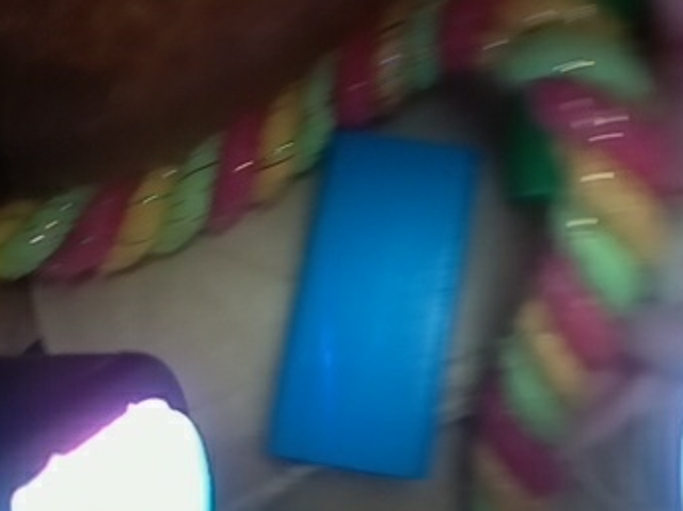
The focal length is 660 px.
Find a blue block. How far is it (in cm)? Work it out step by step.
Location: (379, 292)
Edges: (298, 290), (452, 316)
Apparent size = sqrt((452 - 298)**2 + (316 - 290)**2) = 156 px
Real size ~ 3.0 cm
Depth = focal length * real size / apparent size = 660 * 3.0 / 156 = 12.7 cm
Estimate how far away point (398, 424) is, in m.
0.12
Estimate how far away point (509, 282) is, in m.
0.14
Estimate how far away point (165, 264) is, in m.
0.14
